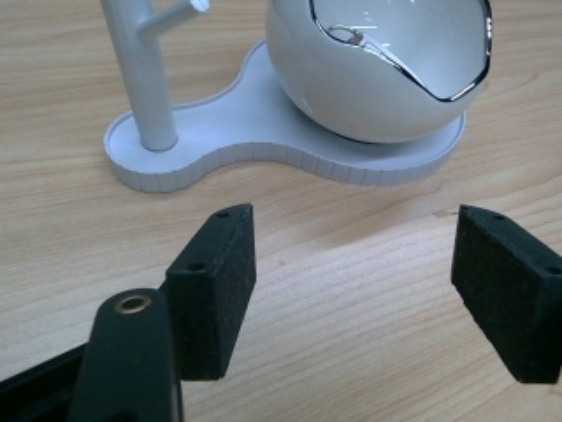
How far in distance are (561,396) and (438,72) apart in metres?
0.202

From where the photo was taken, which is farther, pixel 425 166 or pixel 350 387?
pixel 425 166

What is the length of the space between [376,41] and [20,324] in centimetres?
25.7

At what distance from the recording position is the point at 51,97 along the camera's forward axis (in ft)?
0.857

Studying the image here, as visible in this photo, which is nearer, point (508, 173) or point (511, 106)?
point (508, 173)

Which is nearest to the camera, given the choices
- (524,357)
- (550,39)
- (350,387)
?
(524,357)

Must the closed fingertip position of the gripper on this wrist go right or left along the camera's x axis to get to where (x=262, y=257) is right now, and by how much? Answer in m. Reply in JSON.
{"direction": "left", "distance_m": 0.030}

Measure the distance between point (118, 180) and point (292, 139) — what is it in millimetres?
104

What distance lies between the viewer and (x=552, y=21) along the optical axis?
41.3 centimetres

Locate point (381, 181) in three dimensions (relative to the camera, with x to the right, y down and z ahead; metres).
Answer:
(0.065, -0.018, 0.239)

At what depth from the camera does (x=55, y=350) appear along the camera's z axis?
17.2cm

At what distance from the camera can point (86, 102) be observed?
10.28 inches

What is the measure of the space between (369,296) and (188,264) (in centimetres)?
14.3

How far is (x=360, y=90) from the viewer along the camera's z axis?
181 millimetres

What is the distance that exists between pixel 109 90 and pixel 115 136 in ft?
0.201

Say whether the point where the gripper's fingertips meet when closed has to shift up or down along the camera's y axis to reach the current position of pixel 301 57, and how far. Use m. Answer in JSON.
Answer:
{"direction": "up", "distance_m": 0.084}

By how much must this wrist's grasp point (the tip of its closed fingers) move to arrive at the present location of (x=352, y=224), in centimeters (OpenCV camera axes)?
(2.2, 0.0, 11.1)

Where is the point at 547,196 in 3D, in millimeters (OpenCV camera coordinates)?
(187, -11, 250)

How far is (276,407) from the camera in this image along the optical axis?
0.164m

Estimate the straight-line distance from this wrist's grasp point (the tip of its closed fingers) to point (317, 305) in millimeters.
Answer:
90

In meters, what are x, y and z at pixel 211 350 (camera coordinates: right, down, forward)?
(-0.013, 0.027, 0.074)

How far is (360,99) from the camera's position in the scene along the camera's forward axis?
185 millimetres

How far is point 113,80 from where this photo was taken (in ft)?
0.908

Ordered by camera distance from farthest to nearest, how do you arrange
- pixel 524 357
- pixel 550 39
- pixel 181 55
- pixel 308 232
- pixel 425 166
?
pixel 550 39, pixel 181 55, pixel 425 166, pixel 308 232, pixel 524 357

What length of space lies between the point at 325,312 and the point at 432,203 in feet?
0.344

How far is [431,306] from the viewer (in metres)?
0.196

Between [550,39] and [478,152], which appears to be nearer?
[478,152]
